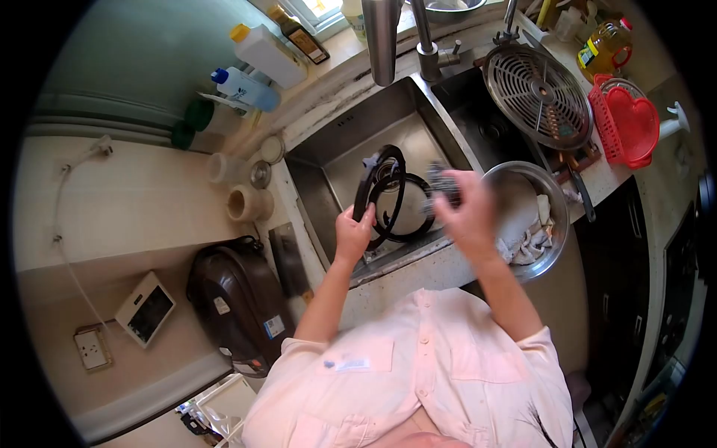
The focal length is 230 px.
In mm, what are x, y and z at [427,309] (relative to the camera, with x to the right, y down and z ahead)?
(109, 137, 361)

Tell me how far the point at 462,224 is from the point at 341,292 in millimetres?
232

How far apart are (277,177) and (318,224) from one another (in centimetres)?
17.9

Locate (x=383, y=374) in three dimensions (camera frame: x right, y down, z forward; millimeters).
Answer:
(24, 173, 232)

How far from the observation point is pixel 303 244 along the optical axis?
0.591m

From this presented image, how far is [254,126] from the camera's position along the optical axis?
0.546 m

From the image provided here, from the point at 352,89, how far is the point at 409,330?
565mm

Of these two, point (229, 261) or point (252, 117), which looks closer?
point (229, 261)

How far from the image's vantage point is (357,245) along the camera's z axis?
1.230 feet

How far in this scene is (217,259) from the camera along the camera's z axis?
1.520ft

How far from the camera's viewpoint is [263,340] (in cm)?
45.3

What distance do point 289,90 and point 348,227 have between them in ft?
1.333

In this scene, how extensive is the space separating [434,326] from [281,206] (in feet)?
1.609

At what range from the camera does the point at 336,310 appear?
38.6cm

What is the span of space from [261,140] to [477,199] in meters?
0.601

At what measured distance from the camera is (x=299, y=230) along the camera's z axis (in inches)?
23.27

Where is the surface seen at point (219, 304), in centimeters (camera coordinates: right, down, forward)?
(-31.9, 16.9, 41.6)

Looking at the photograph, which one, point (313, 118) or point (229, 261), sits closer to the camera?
point (229, 261)

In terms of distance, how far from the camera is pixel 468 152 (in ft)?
1.475

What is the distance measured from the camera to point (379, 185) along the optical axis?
72.5 cm
